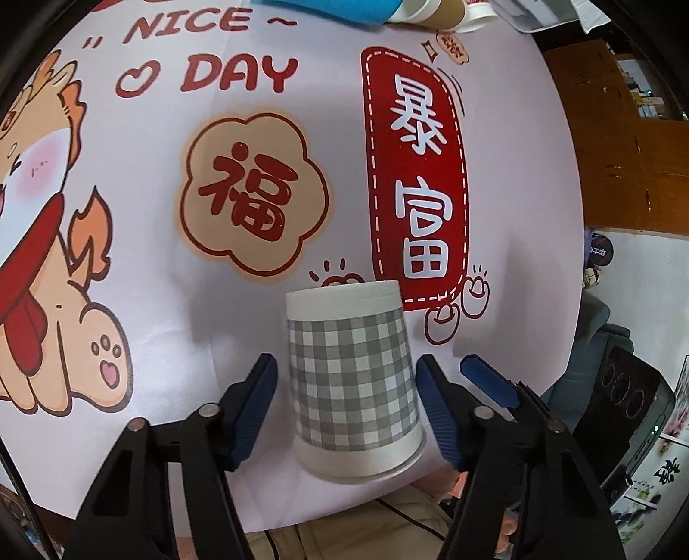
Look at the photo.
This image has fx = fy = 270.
the surface at (x=564, y=296) distance from lens:
13 inches
sensor-to-surface at (x=441, y=250) distance:
7 inches
range to the surface at (x=255, y=197):
5 inches
distance camera to the surface at (x=440, y=101):
7 inches
the surface at (x=255, y=458) depth from viewpoint:
6 inches
the surface at (x=162, y=171) observed depth:
4 inches
estimated 3D distance, the surface at (x=162, y=171) to the surface at (x=564, y=296):
21 inches
